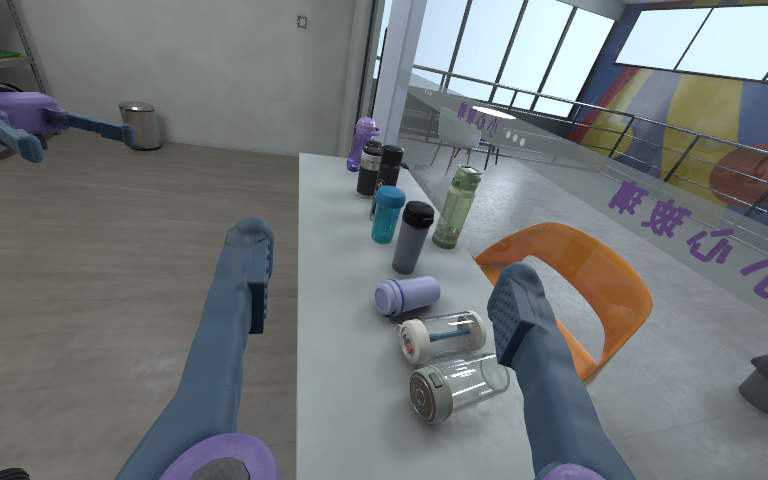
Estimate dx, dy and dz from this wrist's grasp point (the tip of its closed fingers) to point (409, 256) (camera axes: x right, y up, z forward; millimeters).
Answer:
(60, -27, 593)

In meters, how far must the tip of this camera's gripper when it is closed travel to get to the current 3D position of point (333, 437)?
0.40

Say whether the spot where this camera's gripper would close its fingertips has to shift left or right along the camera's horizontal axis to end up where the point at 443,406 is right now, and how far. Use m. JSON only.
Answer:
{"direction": "right", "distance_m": 0.083}

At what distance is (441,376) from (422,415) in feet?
0.22

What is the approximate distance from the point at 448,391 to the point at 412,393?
0.223 ft

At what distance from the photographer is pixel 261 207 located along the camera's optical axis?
233.5 cm

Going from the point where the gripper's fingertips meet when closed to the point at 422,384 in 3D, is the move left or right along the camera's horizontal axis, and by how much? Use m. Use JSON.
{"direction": "right", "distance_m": 0.056}

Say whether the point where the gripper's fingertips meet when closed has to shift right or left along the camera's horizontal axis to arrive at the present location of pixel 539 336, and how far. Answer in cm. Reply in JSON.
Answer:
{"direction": "right", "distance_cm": 4.9}

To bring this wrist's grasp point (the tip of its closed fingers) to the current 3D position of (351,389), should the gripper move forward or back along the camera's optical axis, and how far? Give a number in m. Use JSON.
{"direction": "forward", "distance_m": 0.353}

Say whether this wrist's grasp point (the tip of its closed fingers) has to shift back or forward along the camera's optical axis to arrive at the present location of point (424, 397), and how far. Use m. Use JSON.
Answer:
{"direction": "forward", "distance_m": 0.315}

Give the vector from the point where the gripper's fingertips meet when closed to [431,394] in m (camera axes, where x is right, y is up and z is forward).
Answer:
(0.067, -0.210, 0.300)

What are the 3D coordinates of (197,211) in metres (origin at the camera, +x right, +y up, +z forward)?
(-1.307, 0.200, 2.122)

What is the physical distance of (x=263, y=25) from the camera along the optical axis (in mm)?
2670

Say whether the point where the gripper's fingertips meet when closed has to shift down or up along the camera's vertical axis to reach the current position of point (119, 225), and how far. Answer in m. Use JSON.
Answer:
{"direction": "up", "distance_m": 0.100}

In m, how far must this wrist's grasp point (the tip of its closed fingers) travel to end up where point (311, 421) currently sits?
0.41

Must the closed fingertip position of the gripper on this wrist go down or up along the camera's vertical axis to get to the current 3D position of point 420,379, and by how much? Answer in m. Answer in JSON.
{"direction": "down", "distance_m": 0.199}

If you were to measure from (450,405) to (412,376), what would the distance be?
0.230 feet

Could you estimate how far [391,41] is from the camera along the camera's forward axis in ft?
5.45

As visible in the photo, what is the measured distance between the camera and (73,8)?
7.739ft

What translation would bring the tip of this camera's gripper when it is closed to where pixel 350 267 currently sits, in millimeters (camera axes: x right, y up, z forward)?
(-84, -55, 612)
